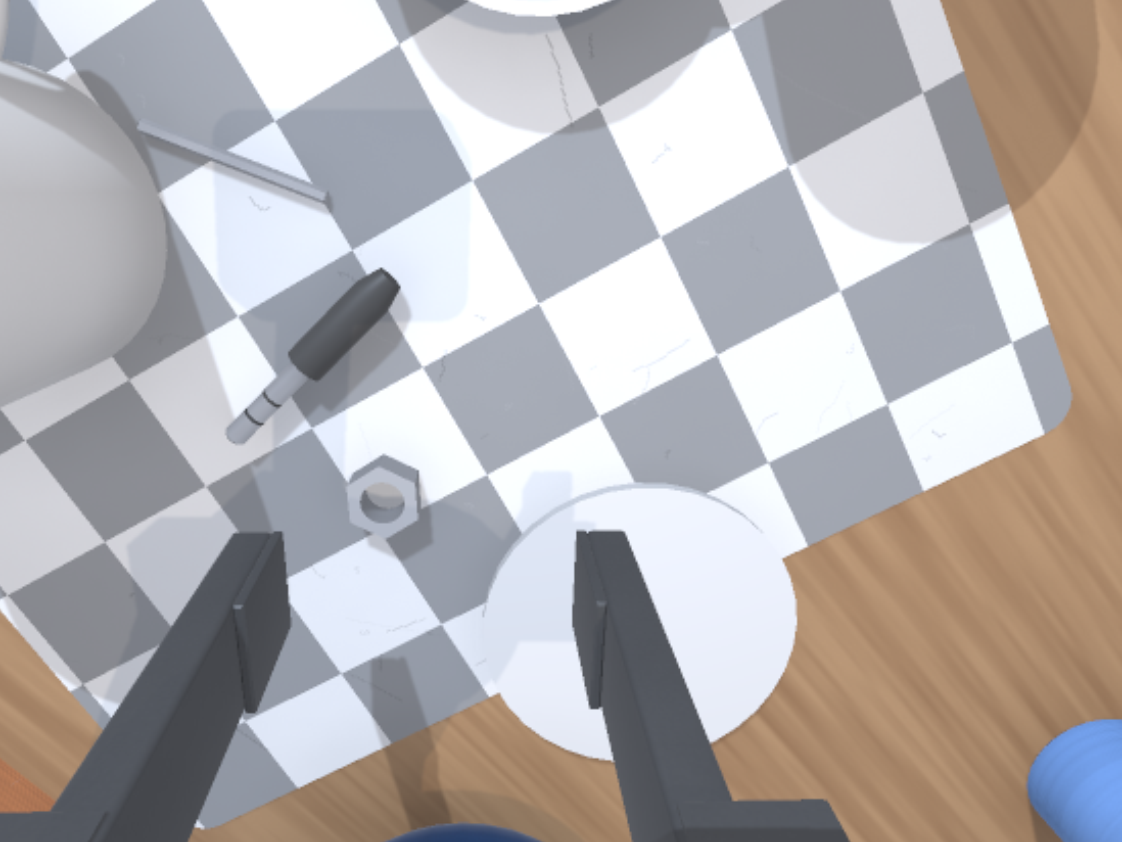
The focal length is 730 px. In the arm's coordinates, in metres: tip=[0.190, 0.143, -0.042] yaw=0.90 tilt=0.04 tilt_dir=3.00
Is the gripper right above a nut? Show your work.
Nut: pixel (377, 513)
Where the gripper would land: (446, 481)
Gap right in the picture ≈ -0.020 m
Gap up in the picture ≈ -0.008 m
Picture right, in the arm's axes = (cos(yaw), sin(yaw)) = (cos(0.90), sin(0.90)) = (0.622, 0.783)
Picture up, in the arm's axes = (-sin(yaw), cos(yaw)) = (-0.783, 0.622)
Move = gap right × picture right + gap up × picture up = -0.020 × (0.622, 0.783) + (-0.008) × (-0.783, 0.622) = (-0.006, -0.021) m
Target = tip + move = (0.190, 0.143) + (-0.006, -0.021) = (0.184, 0.122) m
Distance to move = √((-0.006)² + (-0.021)²) = 0.022 m
Lined up (within 0.02 m)? 0.022 ≥ 0.02, so no
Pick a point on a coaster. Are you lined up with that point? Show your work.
Coaster: pixel (693, 591)
Where the gripper would land: (446, 481)
Gap right in the picture ≈ 0.075 m
Gap up in the picture ≈ -0.034 m
Picture right, in the arm's axes = (cos(yaw), sin(yaw)) = (cos(0.90), sin(0.90)) = (0.622, 0.783)
Picture up, in the arm's axes = (-sin(yaw), cos(yaw)) = (-0.783, 0.622)
Move = gap right × picture right + gap up × picture up = 0.075 × (0.622, 0.783) + (-0.034) × (-0.783, 0.622) = (0.073, 0.038) m
Target = tip + move = (0.190, 0.143) + (0.073, 0.038) = (0.263, 0.181) m
Distance to move = √(0.073² + 0.038²) = 0.082 m
Lined up (within 0.02 m)? 0.082 ≥ 0.02, so no
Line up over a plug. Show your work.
Plug: pixel (321, 348)
Where the gripper would land: (446, 481)
Gap right in the picture ≈ -0.032 m
Gap up in the picture ≈ 0.042 m
Picture right, in the arm's axes = (cos(yaw), sin(yaw)) = (cos(0.90), sin(0.90)) = (0.622, 0.783)
Picture up, in the arm's axes = (-sin(yaw), cos(yaw)) = (-0.783, 0.622)
Move = gap right × picture right + gap up × picture up = -0.032 × (0.622, 0.783) + 0.042 × (-0.783, 0.622) = (-0.053, 0.001) m
Target = tip + move = (0.190, 0.143) + (-0.053, 0.001) = (0.137, 0.144) m
Distance to move = √((-0.053)² + 0.001²) = 0.053 m
Lined up already (within 0.02 m)? 0.053 ≥ 0.02, so no
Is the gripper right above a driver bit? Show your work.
Driver bit: pixel (231, 160)
Where the gripper would land: (446, 481)
Gap right in the picture ≈ -0.054 m
Gap up in the picture ≈ 0.089 m
Picture right, in the arm's axes = (cos(yaw), sin(yaw)) = (cos(0.90), sin(0.90)) = (0.622, 0.783)
Picture up, in the arm's axes = (-sin(yaw), cos(yaw)) = (-0.783, 0.622)
Move = gap right × picture right + gap up × picture up = -0.054 × (0.622, 0.783) + 0.089 × (-0.783, 0.622) = (-0.103, 0.013) m
Target = tip + move = (0.190, 0.143) + (-0.103, 0.013) = (0.087, 0.156) m
Distance to move = √((-0.103)² + 0.013²) = 0.104 m
Lined up (within 0.02 m)? 0.104 ≥ 0.02, so no
